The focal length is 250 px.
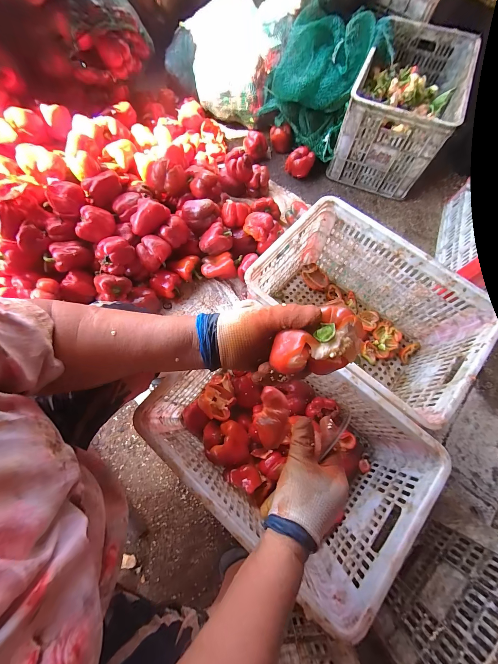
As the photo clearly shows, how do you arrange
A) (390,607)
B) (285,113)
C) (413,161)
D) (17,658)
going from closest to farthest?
1. (17,658)
2. (390,607)
3. (413,161)
4. (285,113)

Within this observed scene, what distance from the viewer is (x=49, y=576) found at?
17.6 centimetres

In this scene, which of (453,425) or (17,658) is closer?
(17,658)

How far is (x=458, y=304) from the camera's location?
63.4 centimetres

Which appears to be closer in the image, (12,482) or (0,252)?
(12,482)

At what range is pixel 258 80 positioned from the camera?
3.271 feet

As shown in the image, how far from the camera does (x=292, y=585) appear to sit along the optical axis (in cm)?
23.9

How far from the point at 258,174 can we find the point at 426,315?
0.764 metres

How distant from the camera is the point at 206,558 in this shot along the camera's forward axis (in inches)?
25.42

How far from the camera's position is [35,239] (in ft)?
2.372

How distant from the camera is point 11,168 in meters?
0.741

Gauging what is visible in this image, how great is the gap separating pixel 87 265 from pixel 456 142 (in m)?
1.476

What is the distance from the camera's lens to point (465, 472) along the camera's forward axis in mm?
718

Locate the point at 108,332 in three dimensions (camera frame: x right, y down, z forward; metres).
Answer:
(-0.155, 0.000, 0.279)

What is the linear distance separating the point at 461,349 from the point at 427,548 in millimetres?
481

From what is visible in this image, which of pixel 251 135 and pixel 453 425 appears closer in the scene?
pixel 453 425

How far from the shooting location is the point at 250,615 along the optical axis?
0.227 metres

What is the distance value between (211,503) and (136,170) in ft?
3.385

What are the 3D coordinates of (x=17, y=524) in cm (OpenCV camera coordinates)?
(-16.1, 13.4, 17.6)

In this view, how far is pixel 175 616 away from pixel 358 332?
1.405 ft

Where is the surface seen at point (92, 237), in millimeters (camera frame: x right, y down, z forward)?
(-468, -285, 759)

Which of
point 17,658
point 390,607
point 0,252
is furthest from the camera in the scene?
point 0,252

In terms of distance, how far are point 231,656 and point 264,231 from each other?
0.862 m
